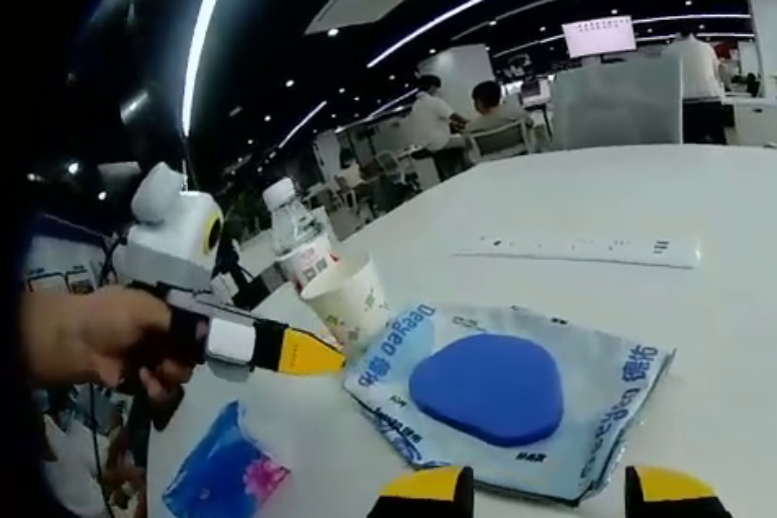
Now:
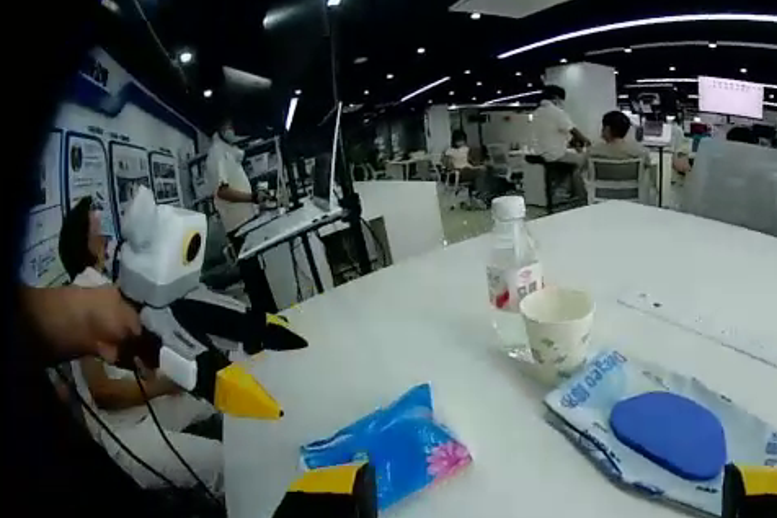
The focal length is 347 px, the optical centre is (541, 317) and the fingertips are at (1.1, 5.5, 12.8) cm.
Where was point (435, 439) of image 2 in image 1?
[250, 458]
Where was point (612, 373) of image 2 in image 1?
[416, 331]
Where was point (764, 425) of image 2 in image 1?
[618, 342]
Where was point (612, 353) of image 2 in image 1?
[418, 308]
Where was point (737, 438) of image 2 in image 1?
[576, 370]
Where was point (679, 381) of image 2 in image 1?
[497, 317]
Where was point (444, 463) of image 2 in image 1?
[256, 481]
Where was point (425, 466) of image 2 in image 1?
[243, 489]
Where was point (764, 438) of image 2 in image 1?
[619, 360]
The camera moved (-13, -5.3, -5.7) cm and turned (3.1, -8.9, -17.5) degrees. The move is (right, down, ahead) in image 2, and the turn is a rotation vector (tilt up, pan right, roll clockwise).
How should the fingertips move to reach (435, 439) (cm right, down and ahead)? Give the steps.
Match in image 1: (250, 458)
Lens distortion: too large to triangulate
Estimated depth ≈ 26.1 cm
Right of the camera ≈ -8.7 cm
Down from the camera ≈ 10.0 cm
From the fingertips = (right, down, depth) - fingertips = (-8.7, 10.0, 26.1) - (1.1, 5.5, 12.8) = (-9.8, 4.5, 13.3) cm
Is that point where the fingertips would close? no
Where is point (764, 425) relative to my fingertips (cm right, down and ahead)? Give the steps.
Match in image 1: (618, 342)
Lens distortion: too large to triangulate
Estimated depth ≈ 25.8 cm
Right of the camera ≈ 20.3 cm
Down from the camera ≈ 9.9 cm
From the fingertips = (right, down, depth) - fingertips = (20.3, 9.9, 25.8) - (1.1, 5.5, 12.8) = (19.2, 4.4, 13.0) cm
Is that point where the fingertips would close? no
